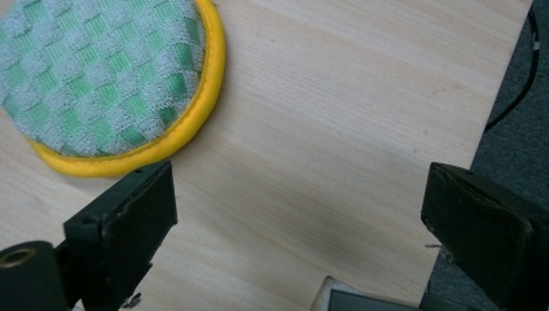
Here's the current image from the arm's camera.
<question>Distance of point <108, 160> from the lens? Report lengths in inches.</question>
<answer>Approximately 5.2in</answer>
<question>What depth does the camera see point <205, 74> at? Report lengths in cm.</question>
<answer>Approximately 14.2cm</answer>
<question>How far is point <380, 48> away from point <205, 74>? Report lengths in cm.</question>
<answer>Approximately 9.8cm</answer>
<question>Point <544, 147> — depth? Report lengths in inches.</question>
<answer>Approximately 30.5in</answer>
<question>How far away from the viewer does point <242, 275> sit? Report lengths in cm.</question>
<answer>Approximately 14.0cm</answer>
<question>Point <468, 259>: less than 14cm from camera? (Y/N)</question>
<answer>Y</answer>
